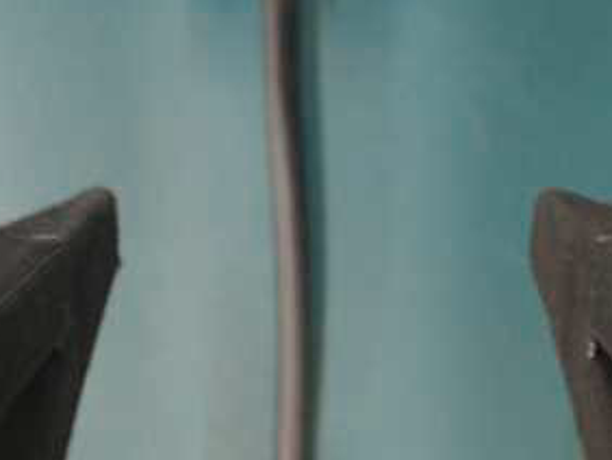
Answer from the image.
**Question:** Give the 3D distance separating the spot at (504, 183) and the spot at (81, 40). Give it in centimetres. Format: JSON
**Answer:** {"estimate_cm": 6.4}

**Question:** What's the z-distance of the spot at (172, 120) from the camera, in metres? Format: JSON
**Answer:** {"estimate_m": 0.202}

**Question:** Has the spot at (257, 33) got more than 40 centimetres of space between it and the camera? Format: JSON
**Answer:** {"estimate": false}

